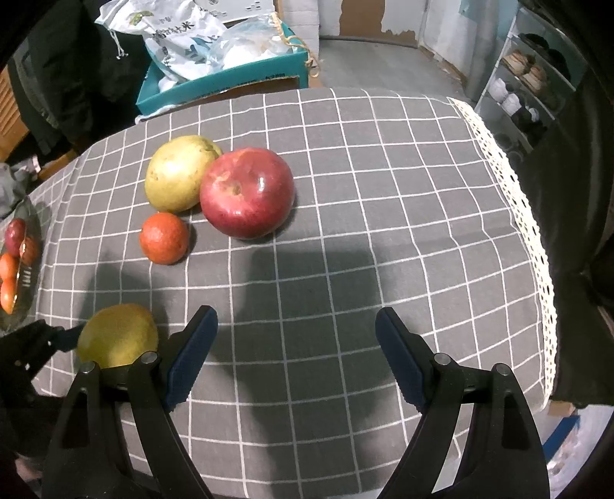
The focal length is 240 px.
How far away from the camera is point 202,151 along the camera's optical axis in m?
0.171

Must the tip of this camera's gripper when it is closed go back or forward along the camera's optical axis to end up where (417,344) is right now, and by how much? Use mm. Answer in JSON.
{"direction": "back", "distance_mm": 51}

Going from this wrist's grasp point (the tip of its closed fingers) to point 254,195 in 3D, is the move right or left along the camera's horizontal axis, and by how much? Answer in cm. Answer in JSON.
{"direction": "left", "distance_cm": 3.0}

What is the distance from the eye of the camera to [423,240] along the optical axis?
0.190m

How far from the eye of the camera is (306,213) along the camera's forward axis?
0.210 metres

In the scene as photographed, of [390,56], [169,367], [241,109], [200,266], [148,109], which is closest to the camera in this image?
[169,367]

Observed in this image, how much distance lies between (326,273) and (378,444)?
146mm

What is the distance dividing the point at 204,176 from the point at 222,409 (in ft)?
0.584

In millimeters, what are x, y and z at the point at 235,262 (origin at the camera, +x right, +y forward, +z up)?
(-53, 198, -12)

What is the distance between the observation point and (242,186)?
0.515 ft

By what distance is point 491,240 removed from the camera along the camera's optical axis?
0.553ft

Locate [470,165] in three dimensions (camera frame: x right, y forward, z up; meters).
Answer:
(0.195, 0.201, 0.094)

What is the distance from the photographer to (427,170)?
0.212m

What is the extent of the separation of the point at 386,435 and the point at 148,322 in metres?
0.199

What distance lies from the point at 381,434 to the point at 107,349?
20.6cm

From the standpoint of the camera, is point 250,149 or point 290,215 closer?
point 250,149

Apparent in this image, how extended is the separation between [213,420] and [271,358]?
0.071 m

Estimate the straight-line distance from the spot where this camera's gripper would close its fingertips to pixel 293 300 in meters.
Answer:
0.055

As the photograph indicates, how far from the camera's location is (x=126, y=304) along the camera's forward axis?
0.485 feet

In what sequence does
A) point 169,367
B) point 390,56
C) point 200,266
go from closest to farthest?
point 169,367, point 200,266, point 390,56

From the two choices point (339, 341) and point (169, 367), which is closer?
point (169, 367)

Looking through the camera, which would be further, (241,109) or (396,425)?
(241,109)

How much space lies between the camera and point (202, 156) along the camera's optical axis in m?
0.171

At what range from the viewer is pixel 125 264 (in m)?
0.197

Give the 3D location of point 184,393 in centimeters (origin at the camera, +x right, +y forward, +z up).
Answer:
(-4.0, 6.6, -5.2)

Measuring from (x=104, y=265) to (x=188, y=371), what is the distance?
0.209m

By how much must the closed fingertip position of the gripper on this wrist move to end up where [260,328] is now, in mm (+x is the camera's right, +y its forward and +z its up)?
(-30, 46, -26)
